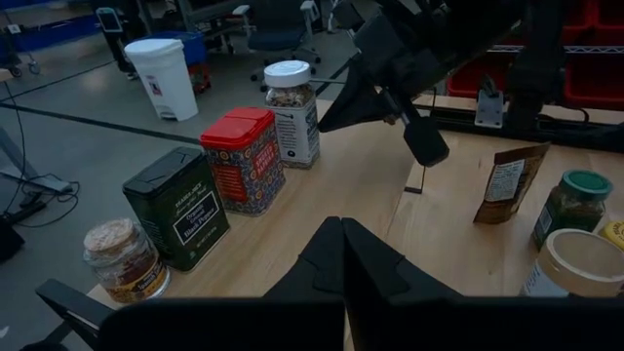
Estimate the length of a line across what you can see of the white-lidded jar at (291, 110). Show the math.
Physical span ≈ 11.2 cm
Edge pixels: (286, 60), (297, 167)
Apparent span = √((297 − 286)² + (167 − 60)²) = 108 px
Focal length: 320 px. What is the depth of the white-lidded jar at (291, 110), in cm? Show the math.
Depth = focal length × physical span / apparent span = 320 × 11.2 / 108 = 33.2 cm
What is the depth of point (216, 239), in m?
0.27
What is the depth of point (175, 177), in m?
0.22
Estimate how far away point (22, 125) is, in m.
2.90
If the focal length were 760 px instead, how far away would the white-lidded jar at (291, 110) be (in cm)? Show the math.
Depth = focal length × physical span / apparent span = 760 × 11.2 / 108 = 78.8 cm
